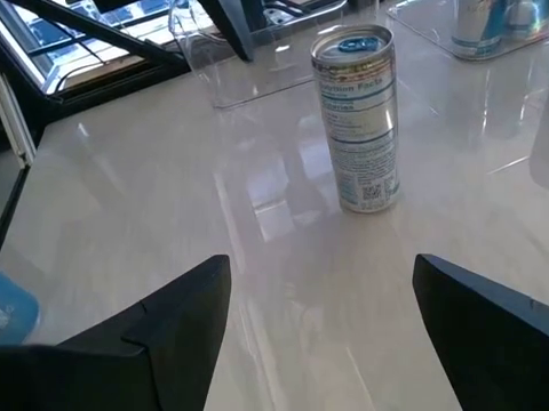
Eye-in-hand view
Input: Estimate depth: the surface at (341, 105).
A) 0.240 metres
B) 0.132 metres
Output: A
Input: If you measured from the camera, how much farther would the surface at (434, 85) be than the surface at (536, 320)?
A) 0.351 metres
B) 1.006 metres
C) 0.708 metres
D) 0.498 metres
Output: A
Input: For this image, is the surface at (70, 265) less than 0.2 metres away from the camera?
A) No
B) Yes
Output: A
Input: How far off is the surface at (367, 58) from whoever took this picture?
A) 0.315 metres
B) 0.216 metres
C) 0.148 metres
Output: B
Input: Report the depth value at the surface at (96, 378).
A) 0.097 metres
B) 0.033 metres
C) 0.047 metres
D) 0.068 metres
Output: C
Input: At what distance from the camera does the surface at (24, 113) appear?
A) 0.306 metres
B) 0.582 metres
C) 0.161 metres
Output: B
